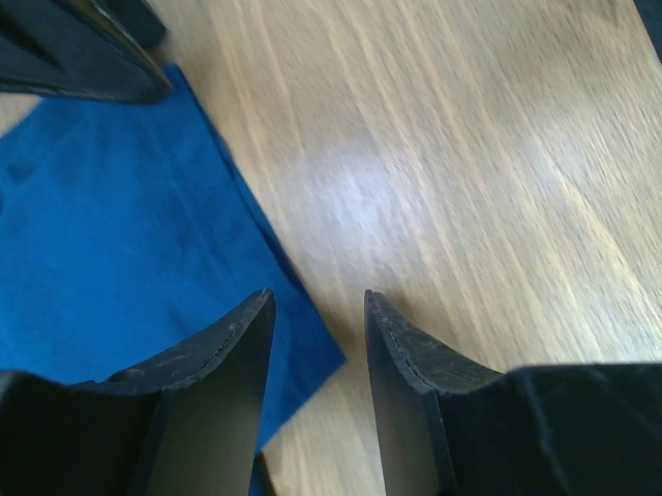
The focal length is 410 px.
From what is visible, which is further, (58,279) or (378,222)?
(58,279)

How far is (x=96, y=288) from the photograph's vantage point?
197 millimetres

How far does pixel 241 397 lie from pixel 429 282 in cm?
8.5

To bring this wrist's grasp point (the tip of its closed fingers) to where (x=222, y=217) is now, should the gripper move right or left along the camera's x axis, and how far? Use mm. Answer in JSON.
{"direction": "left", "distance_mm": 44}

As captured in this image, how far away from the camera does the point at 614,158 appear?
134 mm

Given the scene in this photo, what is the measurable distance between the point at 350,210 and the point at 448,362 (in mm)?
94

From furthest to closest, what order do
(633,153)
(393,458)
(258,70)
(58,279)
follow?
(58,279)
(258,70)
(633,153)
(393,458)

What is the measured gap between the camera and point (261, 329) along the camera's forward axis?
0.122 metres

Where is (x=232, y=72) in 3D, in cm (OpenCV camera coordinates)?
(-4.6, -8.2, 18.1)

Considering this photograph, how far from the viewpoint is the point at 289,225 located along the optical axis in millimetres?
172

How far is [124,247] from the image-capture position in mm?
195

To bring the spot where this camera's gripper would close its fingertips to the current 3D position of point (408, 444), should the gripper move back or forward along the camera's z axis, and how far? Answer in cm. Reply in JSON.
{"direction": "back", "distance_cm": 8.3}

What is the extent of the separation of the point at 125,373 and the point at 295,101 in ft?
0.432

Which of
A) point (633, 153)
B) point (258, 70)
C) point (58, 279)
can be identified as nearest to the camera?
point (633, 153)

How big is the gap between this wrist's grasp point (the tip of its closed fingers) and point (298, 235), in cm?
3.3

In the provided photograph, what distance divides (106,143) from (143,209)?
0.133 feet

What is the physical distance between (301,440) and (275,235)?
0.088 m

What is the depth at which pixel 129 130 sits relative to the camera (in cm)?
19.5

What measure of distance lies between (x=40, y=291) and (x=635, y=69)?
27.2 centimetres

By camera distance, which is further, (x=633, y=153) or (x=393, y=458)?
(x=633, y=153)

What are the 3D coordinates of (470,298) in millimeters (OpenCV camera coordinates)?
(50, 16, 149)

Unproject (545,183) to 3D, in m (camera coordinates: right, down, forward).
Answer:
(0.074, -0.025, 0.141)

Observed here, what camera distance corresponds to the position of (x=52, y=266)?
0.204 metres

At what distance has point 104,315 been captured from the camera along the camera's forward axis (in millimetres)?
195

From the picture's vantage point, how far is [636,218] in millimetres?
132

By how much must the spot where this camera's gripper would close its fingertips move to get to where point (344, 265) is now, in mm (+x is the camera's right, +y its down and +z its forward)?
(10, -12, 15)
